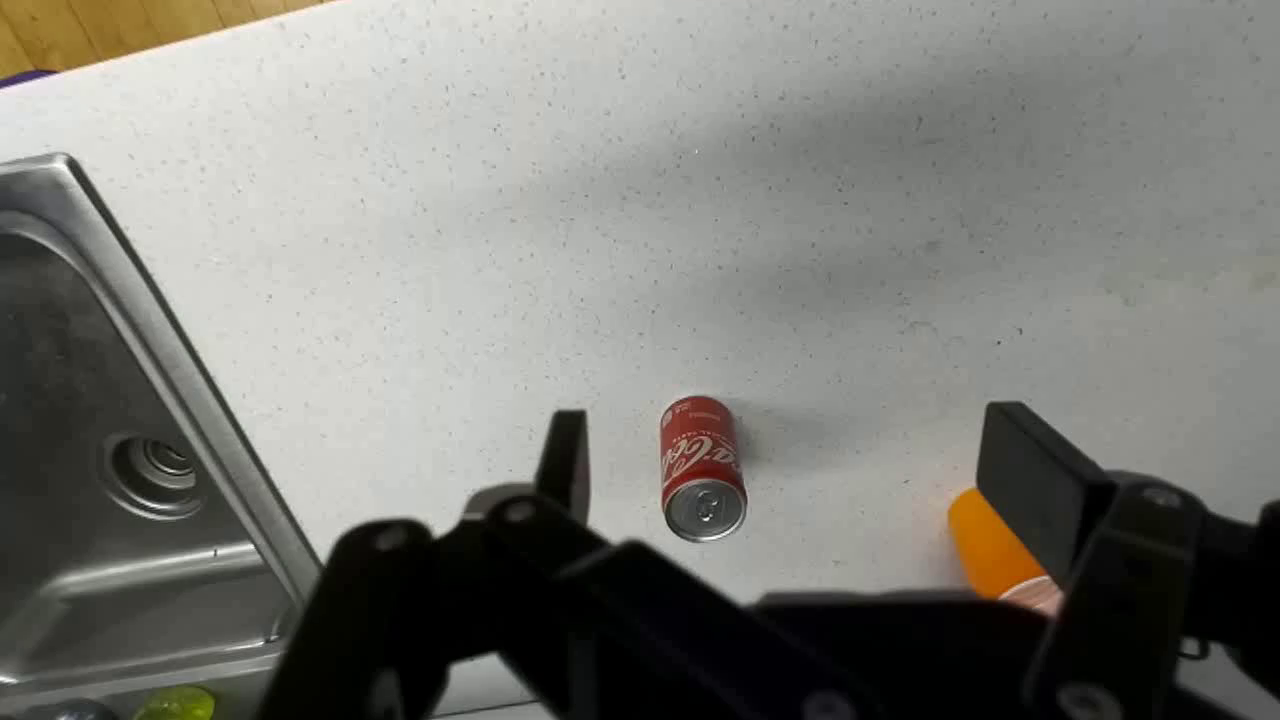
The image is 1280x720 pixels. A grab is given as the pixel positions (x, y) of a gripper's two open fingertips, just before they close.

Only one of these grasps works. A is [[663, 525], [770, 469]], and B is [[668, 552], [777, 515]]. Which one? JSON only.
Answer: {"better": "A", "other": "misses"}

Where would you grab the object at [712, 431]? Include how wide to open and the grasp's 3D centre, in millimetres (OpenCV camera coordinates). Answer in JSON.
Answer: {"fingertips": [[646, 487], [758, 476]], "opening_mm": 77, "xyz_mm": [38, 90, 502]}

